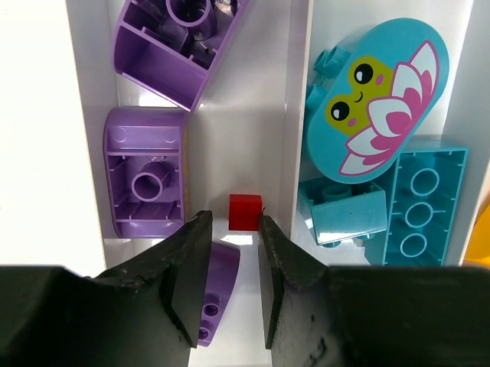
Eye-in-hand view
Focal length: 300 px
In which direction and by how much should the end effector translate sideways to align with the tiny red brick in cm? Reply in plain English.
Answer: The TCP must translate sideways to align with the tiny red brick, by 0.7 cm right.
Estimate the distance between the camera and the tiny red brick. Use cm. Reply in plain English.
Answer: In this image, the depth of the tiny red brick is roughly 14.9 cm.
